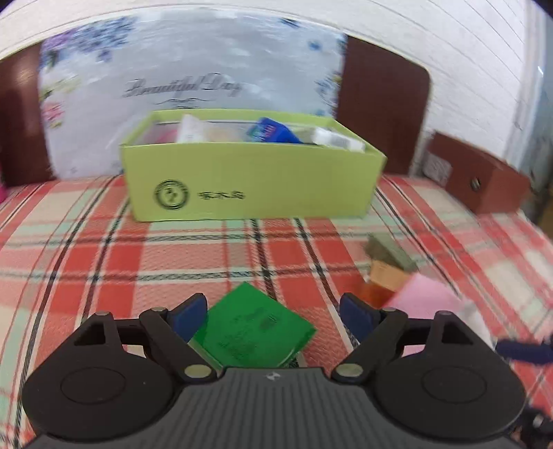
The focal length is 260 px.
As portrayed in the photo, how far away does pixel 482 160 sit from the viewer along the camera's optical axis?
0.34m

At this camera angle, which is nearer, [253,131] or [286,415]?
[286,415]

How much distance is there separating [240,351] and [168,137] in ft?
1.04

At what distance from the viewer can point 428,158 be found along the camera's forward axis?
0.48 metres

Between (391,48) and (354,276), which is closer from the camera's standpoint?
(354,276)

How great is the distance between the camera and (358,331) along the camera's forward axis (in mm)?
109

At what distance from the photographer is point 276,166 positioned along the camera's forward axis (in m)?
0.24

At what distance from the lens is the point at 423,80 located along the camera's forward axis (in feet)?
1.21

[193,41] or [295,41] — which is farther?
[295,41]

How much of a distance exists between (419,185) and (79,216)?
549mm

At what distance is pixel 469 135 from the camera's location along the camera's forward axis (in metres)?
0.49

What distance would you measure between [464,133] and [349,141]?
0.47 m

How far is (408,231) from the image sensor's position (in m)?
0.31

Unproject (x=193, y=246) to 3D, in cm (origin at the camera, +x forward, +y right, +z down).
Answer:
(23.4, -7.5, 1.1)

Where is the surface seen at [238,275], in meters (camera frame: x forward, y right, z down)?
(0.213, -0.029, 0.034)

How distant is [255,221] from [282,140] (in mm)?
96

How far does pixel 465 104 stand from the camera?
1.426 feet
